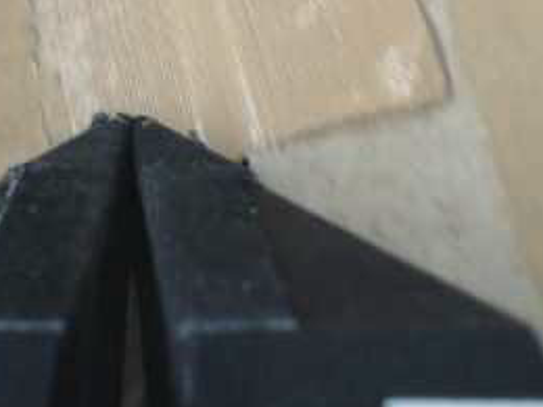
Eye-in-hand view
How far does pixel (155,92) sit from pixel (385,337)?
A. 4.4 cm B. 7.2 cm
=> B
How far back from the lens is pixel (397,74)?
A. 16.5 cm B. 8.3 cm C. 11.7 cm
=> A
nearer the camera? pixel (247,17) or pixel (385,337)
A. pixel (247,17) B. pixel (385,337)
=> B
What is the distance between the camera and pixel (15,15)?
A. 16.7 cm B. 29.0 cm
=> A
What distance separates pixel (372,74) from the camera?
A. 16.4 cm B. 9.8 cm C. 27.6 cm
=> A
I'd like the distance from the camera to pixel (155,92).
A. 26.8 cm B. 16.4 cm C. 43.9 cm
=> B
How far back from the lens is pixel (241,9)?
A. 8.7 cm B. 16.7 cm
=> B
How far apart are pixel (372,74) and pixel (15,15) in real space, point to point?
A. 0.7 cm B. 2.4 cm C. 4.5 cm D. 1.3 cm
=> C
